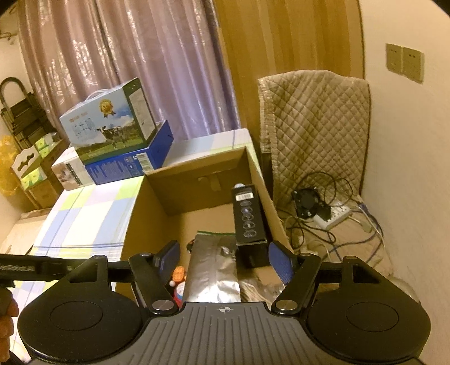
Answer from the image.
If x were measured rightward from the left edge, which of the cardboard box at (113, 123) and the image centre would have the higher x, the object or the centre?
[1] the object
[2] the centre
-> [2]
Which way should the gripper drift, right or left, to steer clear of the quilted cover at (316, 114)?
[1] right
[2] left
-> [2]
